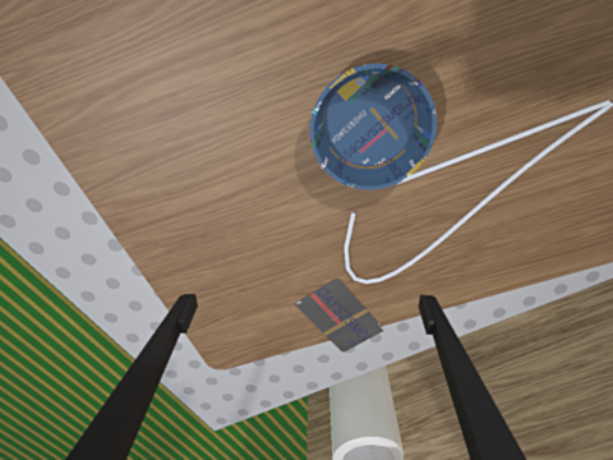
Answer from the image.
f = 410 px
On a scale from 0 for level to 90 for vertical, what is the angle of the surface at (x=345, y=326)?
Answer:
0°
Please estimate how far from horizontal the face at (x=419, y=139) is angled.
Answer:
70°
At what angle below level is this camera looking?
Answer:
60°
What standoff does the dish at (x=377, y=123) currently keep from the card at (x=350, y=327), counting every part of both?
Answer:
11.1 cm
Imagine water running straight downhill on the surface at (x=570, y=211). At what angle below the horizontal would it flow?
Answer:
0°
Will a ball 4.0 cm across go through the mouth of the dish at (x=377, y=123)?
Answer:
yes
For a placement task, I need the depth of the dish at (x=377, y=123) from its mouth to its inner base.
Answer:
2.4 cm
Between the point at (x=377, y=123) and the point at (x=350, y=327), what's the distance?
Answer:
21.5 cm
